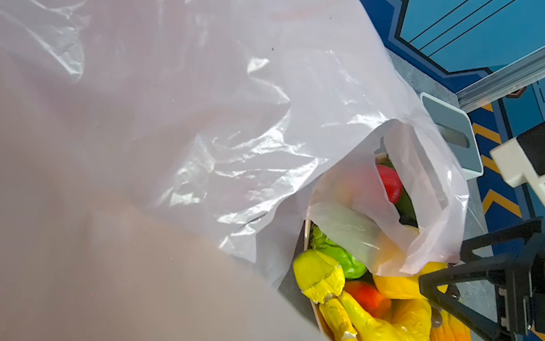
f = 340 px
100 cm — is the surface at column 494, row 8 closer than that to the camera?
Yes.
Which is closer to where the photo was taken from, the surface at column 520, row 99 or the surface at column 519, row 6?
surface at column 519, row 6
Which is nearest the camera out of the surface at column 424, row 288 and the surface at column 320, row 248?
surface at column 424, row 288
